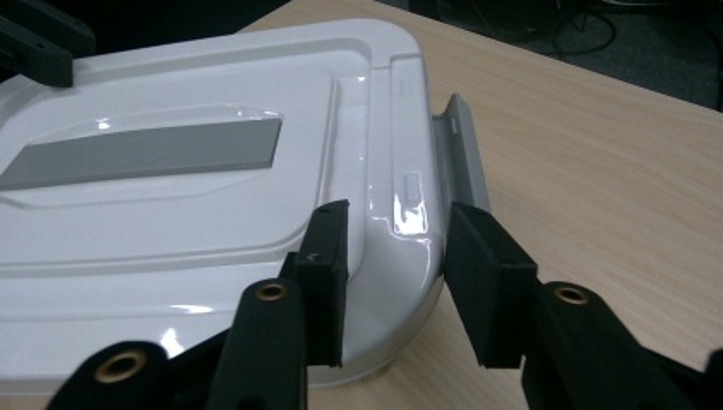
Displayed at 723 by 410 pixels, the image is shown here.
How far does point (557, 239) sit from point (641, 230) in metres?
0.05

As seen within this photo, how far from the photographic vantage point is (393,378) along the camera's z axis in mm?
209

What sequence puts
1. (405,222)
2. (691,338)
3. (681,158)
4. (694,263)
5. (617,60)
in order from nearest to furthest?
(405,222) < (691,338) < (694,263) < (681,158) < (617,60)

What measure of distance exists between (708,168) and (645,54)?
1365 mm

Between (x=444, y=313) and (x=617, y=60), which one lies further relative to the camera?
(x=617, y=60)

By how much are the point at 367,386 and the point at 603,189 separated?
207 millimetres

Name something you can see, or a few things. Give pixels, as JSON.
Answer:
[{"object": "grey latch", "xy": [461, 144]}, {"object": "lid", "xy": [170, 211]}]

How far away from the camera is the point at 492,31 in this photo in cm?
148.9

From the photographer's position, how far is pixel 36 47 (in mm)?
187

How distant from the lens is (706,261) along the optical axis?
0.723 ft

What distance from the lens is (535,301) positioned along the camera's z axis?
71 millimetres

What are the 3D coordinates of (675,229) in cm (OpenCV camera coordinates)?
(20.0, 1.5, 23.5)

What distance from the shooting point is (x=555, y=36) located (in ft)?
4.64

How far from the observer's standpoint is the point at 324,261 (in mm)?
71

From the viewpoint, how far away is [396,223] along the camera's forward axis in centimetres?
11.4

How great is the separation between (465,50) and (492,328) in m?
0.36

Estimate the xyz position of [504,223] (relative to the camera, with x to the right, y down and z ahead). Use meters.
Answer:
(0.098, 0.013, 0.255)

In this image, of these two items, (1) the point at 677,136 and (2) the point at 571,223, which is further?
(1) the point at 677,136
